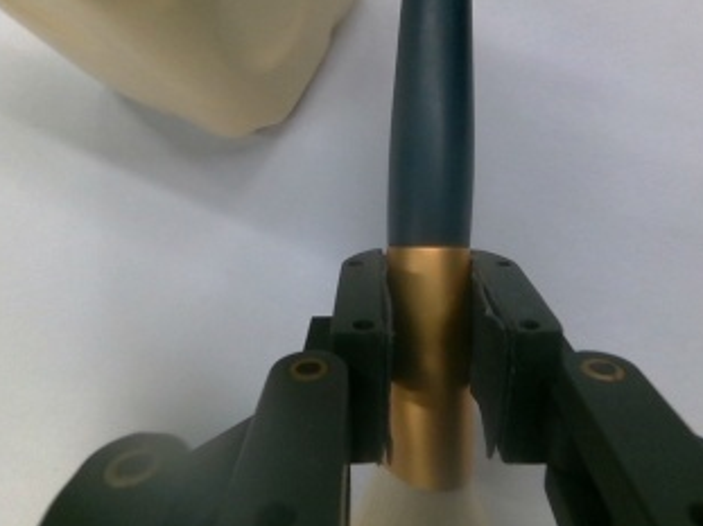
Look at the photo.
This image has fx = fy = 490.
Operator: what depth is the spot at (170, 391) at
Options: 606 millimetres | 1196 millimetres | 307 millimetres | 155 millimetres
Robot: 155 millimetres
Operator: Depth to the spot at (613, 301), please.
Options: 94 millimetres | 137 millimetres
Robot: 137 millimetres
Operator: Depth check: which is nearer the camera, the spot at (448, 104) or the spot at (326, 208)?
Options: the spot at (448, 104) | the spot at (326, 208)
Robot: the spot at (448, 104)
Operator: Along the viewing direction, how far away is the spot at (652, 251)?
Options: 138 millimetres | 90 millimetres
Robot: 138 millimetres
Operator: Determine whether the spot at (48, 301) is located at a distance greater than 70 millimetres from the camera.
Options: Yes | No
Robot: Yes
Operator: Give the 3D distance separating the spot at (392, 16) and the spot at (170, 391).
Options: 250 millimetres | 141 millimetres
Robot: 141 millimetres
